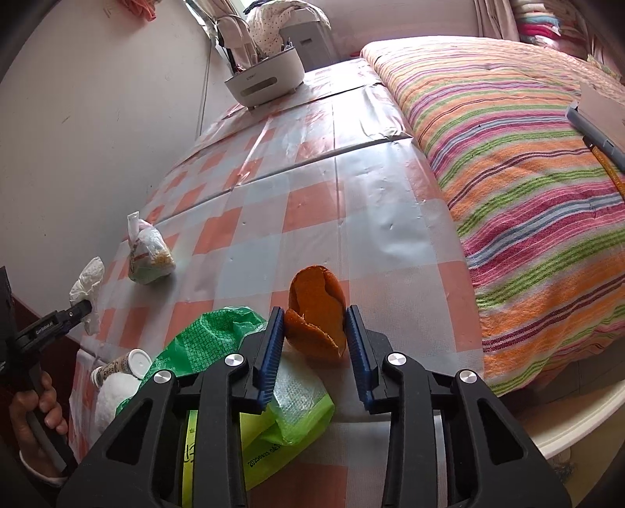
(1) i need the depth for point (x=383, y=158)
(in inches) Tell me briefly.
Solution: Looking through the camera, point (x=383, y=158) is about 8.3 in away.
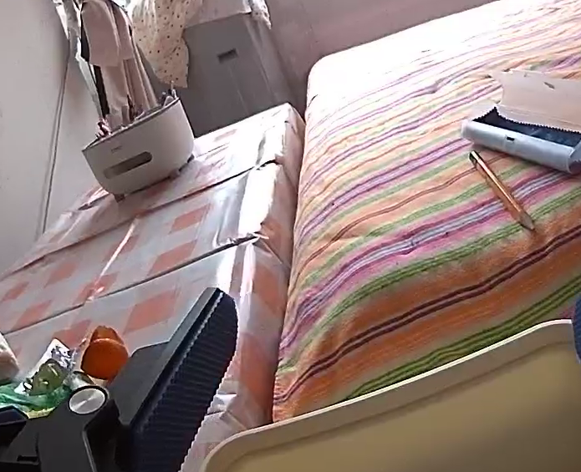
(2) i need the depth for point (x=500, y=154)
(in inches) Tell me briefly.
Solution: Looking through the camera, point (x=500, y=154) is about 16.4 in away.
